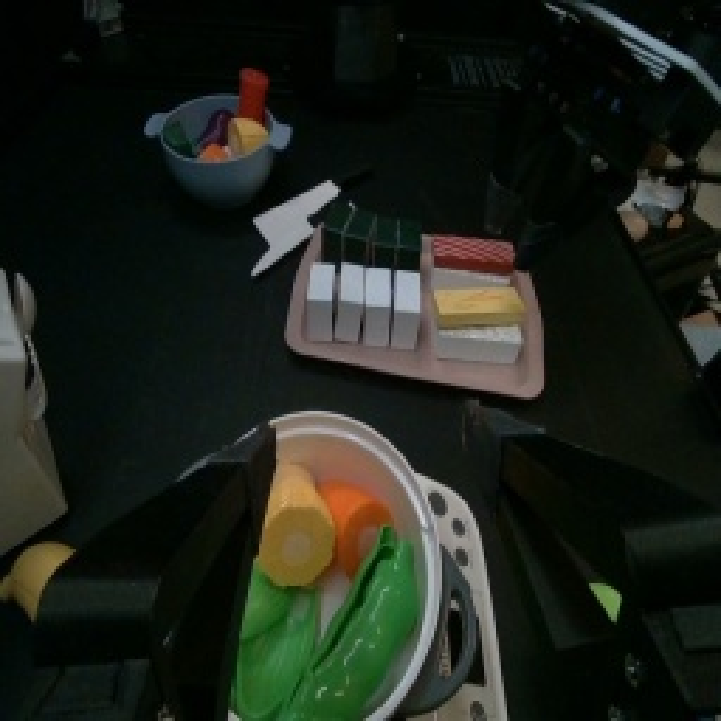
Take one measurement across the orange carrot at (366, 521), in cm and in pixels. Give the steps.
Real size ≈ 2.9 cm
Edges: (337, 529), (389, 516)
Apparent size = √((389 - 337)² + (529 - 516)²) = 54 px
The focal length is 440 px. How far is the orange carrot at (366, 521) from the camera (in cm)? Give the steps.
Distance = focal length · real size / apparent size = 440 · 2.9 / 54 = 23.6 cm
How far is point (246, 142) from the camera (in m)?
0.465
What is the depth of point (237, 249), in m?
0.456
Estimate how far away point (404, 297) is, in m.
0.372
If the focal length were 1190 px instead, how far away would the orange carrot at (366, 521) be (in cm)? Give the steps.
Distance = focal length · real size / apparent size = 1190 · 2.9 / 54 = 63.9 cm
